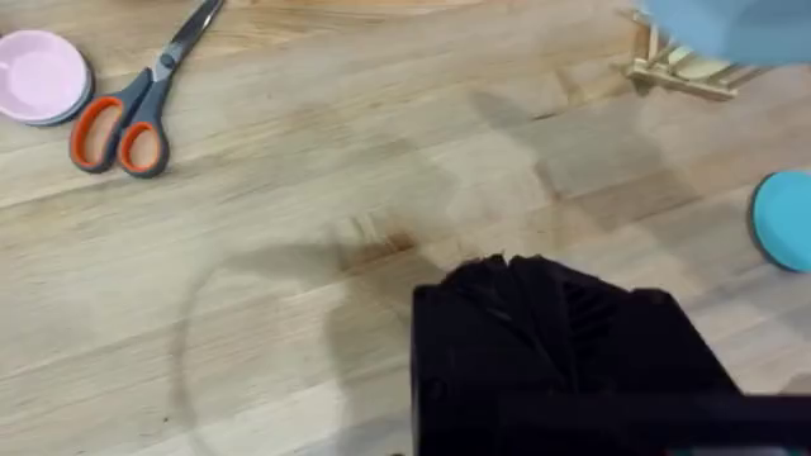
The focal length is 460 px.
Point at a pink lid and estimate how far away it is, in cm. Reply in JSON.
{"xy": [41, 76], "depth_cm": 39.5}
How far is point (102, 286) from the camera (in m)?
0.394
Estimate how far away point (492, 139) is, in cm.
47.1
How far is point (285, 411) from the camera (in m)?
0.407
